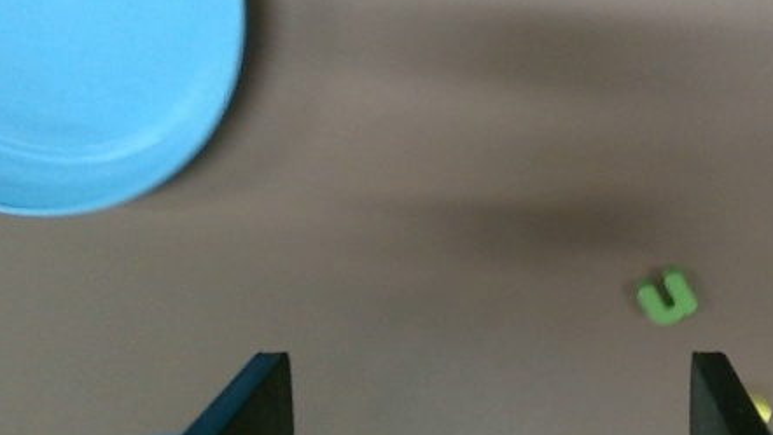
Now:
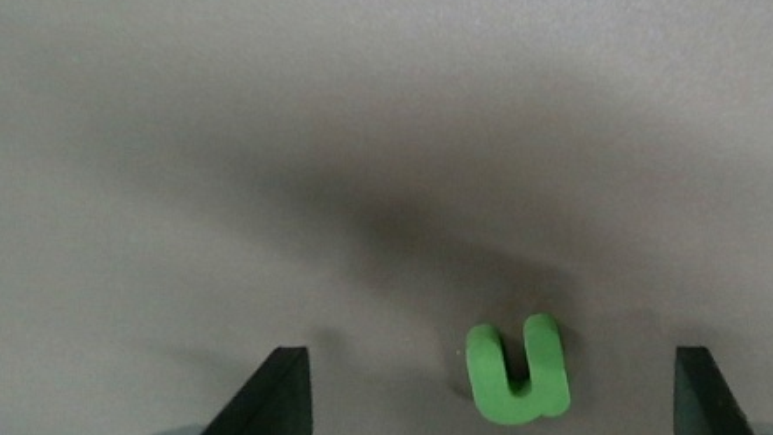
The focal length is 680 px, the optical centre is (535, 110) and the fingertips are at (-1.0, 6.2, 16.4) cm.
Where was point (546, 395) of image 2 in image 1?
[683, 305]
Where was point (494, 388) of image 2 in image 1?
[655, 308]
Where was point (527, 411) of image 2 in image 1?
[675, 315]
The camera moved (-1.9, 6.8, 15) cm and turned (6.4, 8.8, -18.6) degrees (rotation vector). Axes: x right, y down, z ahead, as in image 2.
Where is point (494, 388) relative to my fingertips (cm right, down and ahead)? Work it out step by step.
Same point in image 1: (655, 308)
Lens distortion: small, but the shift is too small to rely on once the turn is undone
Estimated depth ≈ 16.4 cm
Right of the camera = (x - centre x) · depth / focal length = (494 - 535) · 16.4 / 680 = -1.0 cm
Down from the camera = (y - centre y) · depth / focal length = (388 - 110) · 16.4 / 680 = 6.7 cm
Offset = (right, down, depth) - fingertips = (-1.0, 6.7, 16.4) - (-1.0, 6.2, 16.4) = (0.0, 0.5, 0.0) cm
Would closing now pinch that exact spot? yes
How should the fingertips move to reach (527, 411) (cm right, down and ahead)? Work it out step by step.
Same point in image 1: (675, 315)
Lens distortion: small, but the shift is too small to rely on once the turn is undone
Estimated depth ≈ 16.5 cm
Right of the camera = (x - centre x) · depth / focal length = (527 - 535) · 16.5 / 680 = -0.2 cm
Down from the camera = (y - centre y) · depth / focal length = (411 - 110) · 16.5 / 680 = 7.3 cm
Offset = (right, down, depth) - fingertips = (-0.2, 7.3, 16.5) - (-1.0, 6.2, 16.4) = (0.8, 1.1, 0.1) cm
Would closing now pinch that exact spot? maybe
